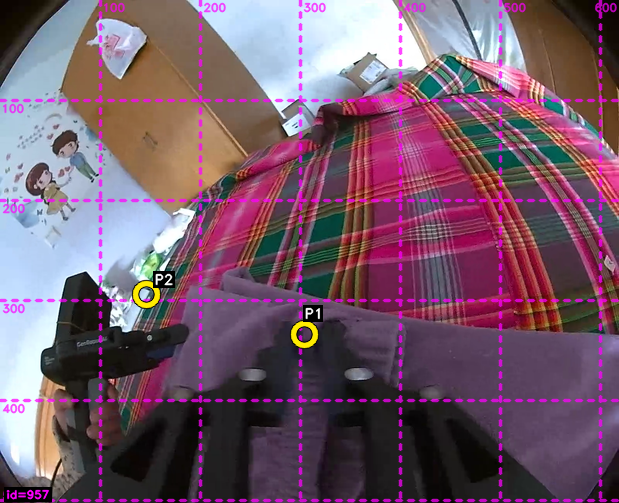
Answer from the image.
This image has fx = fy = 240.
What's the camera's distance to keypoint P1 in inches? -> 4.7in.
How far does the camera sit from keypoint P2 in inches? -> 33.3in.
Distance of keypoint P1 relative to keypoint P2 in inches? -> 39.5in.
